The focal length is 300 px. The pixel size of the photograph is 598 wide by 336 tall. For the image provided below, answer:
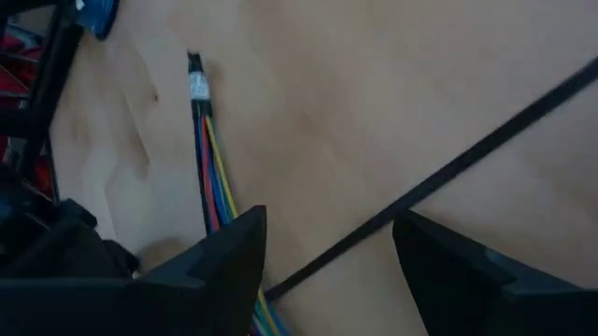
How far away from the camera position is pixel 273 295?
153mm

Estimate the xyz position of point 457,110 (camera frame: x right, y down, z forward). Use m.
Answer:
(0.055, -0.021, 0.107)

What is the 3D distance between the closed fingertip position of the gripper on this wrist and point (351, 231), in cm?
2.3

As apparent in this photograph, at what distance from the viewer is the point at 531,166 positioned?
0.092m

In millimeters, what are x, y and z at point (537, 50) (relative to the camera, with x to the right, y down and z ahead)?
(73, -37, 93)

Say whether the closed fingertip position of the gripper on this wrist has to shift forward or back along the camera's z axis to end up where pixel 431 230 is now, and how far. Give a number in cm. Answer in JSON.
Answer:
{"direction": "back", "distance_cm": 2.3}

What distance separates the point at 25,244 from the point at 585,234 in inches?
8.17

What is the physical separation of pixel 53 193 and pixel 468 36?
0.505 m

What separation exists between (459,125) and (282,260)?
3.92 inches

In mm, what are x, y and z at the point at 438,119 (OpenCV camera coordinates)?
(50, -18, 110)

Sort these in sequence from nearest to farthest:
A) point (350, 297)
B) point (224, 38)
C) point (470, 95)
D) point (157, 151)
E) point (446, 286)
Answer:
1. point (446, 286)
2. point (470, 95)
3. point (350, 297)
4. point (224, 38)
5. point (157, 151)

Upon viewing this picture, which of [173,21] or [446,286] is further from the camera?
[173,21]

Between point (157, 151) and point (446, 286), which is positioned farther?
point (157, 151)

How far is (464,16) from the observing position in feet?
0.352

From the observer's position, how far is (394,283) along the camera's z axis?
0.115 metres

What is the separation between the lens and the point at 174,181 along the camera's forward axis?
8.67 inches

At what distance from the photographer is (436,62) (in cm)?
11.2

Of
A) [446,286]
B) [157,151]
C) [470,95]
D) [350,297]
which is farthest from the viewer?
[157,151]

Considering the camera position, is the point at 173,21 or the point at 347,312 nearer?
the point at 347,312

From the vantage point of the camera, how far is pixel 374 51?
12.9 centimetres

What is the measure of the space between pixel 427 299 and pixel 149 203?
0.725 ft

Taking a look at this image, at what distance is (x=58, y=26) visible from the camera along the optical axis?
15.72 inches

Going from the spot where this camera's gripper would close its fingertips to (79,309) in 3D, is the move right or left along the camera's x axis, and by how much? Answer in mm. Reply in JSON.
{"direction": "left", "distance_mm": 38}

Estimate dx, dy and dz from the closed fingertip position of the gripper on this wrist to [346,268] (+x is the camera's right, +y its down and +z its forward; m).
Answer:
(0.008, 0.023, 0.019)

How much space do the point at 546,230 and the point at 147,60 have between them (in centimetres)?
29.5

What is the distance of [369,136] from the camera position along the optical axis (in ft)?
0.417

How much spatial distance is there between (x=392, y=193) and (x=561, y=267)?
54mm
